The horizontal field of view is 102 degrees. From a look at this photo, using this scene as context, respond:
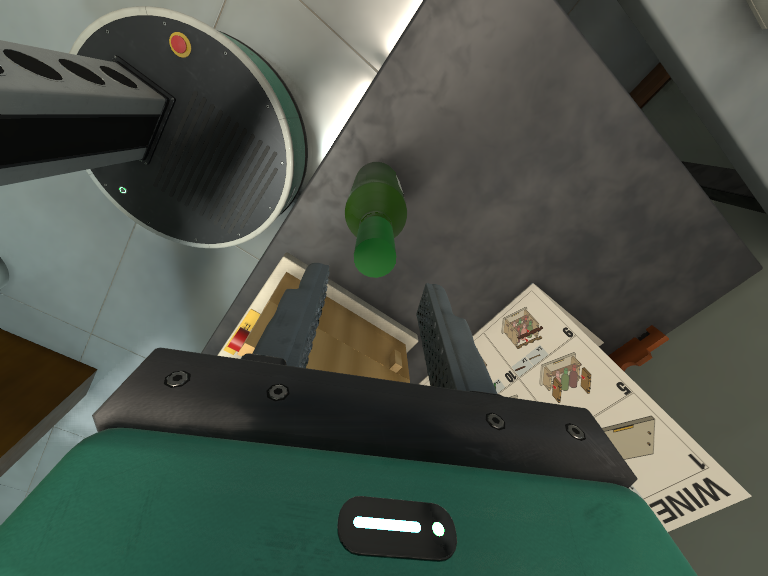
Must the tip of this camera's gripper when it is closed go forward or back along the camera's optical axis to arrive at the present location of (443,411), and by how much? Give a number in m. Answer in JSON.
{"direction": "back", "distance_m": 0.091}

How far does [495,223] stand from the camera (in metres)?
0.439

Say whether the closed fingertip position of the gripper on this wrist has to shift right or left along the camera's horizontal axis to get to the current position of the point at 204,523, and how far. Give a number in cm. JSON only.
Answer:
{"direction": "left", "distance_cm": 2.1}

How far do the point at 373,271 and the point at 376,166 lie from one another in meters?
0.199

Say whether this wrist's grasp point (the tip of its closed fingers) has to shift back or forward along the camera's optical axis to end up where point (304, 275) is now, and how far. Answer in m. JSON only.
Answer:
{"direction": "back", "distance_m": 0.022}

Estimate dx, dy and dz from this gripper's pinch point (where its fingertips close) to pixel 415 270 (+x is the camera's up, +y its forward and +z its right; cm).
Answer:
(2.8, 30.8, 5.2)

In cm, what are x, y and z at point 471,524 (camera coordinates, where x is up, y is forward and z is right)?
(-4.0, 5.2, 1.5)

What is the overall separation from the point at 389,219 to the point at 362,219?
0.071 ft

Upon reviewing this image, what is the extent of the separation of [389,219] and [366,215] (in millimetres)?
19

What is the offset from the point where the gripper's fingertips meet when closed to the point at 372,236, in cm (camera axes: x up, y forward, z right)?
(3.4, 3.2, -0.2)

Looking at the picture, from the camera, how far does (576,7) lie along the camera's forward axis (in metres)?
0.915

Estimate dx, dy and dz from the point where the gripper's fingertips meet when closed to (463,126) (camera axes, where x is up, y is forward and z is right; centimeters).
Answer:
(19.7, 21.5, 10.1)

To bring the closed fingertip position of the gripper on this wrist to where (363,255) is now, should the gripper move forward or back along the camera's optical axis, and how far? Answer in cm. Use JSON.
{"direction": "forward", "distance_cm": 3.5}

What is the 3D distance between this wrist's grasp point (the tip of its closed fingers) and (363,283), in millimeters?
318

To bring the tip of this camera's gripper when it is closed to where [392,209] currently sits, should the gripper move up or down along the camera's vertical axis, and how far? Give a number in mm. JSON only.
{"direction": "up", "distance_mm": 67}

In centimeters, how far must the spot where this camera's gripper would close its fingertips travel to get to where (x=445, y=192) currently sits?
29.6

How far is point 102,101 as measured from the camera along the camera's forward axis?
0.594 m

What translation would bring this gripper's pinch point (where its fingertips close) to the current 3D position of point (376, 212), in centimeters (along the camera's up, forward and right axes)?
(6.0, 8.2, -0.1)

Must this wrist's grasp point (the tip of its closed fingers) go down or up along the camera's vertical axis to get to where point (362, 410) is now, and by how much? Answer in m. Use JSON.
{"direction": "down", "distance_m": 0.026}

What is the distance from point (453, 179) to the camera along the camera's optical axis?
410 mm
